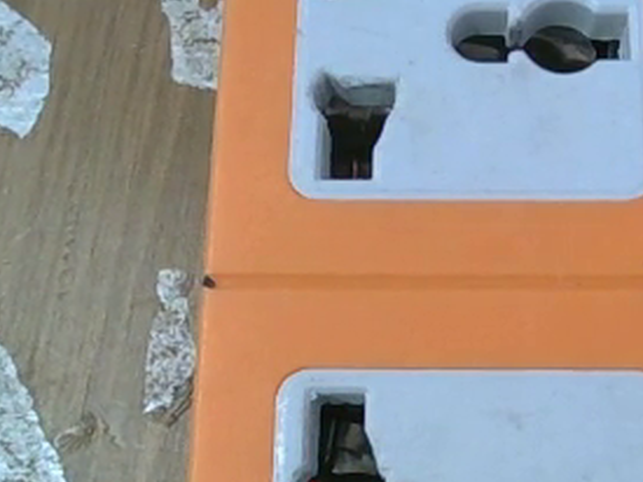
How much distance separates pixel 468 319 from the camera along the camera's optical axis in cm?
8.1

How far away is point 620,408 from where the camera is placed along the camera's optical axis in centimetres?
7.7

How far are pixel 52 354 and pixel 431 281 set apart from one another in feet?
0.201

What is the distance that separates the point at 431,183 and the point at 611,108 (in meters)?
0.019

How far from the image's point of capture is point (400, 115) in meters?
0.089

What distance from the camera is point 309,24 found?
93 mm

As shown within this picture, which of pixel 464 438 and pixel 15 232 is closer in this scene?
pixel 464 438

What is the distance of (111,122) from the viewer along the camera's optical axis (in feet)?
0.442

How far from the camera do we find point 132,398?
0.392 ft

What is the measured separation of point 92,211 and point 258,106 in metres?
0.047

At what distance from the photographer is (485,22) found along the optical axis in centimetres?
9.2

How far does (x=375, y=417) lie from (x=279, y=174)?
0.081ft

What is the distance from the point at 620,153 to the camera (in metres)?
0.084

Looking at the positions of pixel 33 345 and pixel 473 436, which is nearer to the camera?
pixel 473 436

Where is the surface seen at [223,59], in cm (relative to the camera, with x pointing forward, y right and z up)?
(9.3, -0.9, 1.8)

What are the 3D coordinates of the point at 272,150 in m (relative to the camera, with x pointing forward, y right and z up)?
(0.089, -0.004, 0.008)

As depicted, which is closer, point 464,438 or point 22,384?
point 464,438

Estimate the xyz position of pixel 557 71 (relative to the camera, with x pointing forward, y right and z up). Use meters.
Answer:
(0.093, 0.024, 0.017)

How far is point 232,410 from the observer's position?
0.083m

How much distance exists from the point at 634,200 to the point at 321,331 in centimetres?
3.1
